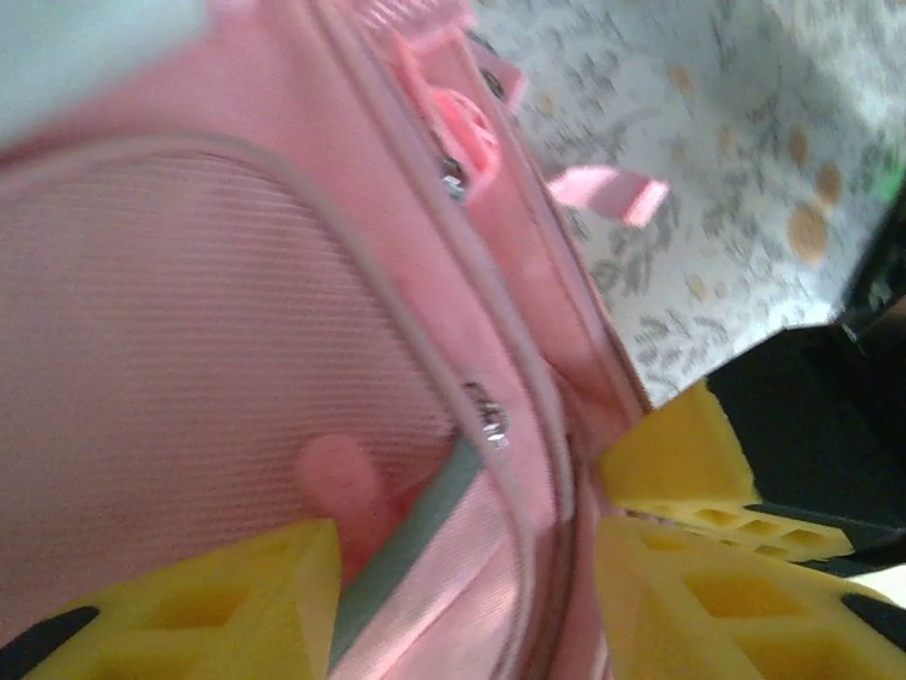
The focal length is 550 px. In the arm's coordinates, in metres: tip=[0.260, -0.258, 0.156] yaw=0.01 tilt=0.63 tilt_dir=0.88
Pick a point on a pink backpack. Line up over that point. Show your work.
Pink backpack: pixel (297, 293)
Where the gripper would land: (418, 506)
Error right in the picture ≈ -0.024 m
Error up in the picture ≈ 0.045 m
Picture right, in the arm's axes = (cos(yaw), sin(yaw)) = (cos(0.01), sin(0.01)) = (1.000, 0.010)
Picture up, in the arm's axes = (-sin(yaw), cos(yaw)) = (-0.010, 1.000)
Move = error right × picture right + error up × picture up = -0.024 × (1.000, 0.010) + 0.045 × (-0.010, 1.000) = (-0.024, 0.045) m
New position = tip + move = (0.260, -0.258) + (-0.024, 0.045) = (0.236, -0.213) m
Length of the move = √((-0.024)² + 0.045²) = 0.051 m
Lined up before the move (within 0.02 m)? 0.051 ≥ 0.02, so no
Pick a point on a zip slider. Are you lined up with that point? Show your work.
Zip slider: pixel (496, 421)
Where the gripper would land: (418, 506)
Error right in the picture ≈ 0.023 m
Error up in the picture ≈ 0.016 m
Picture right, in the arm's axes = (cos(yaw), sin(yaw)) = (cos(0.01), sin(0.01)) = (1.000, 0.010)
Picture up, in the arm's axes = (-sin(yaw), cos(yaw)) = (-0.010, 1.000)
Move = error right × picture right + error up × picture up = 0.023 × (1.000, 0.010) + 0.016 × (-0.010, 1.000) = (0.023, 0.016) m
New position = tip + move = (0.260, -0.258) + (0.023, 0.016) = (0.283, -0.242) m
Length of the move = √(0.023² + 0.016²) = 0.028 m
Lined up (within 0.02 m)? 0.028 ≥ 0.02, so no
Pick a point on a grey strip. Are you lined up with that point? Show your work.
Grey strip: pixel (385, 573)
Where the gripper would land: (418, 506)
Error right in the picture ≈ -0.009 m
Error up in the picture ≈ -0.011 m
Picture right, in the arm's axes = (cos(yaw), sin(yaw)) = (cos(0.01), sin(0.01)) = (1.000, 0.010)
Picture up, in the arm's axes = (-sin(yaw), cos(yaw)) = (-0.010, 1.000)
Move = error right × picture right + error up × picture up = -0.009 × (1.000, 0.010) + (-0.011) × (-0.010, 1.000) = (-0.009, -0.011) m
New position = tip + move = (0.260, -0.258) + (-0.009, -0.011) = (0.251, -0.269) m
Length of the move = √((-0.009)² + (-0.011)²) = 0.014 m
Lined up (within 0.02 m)? 0.014 < 0.02, so yes
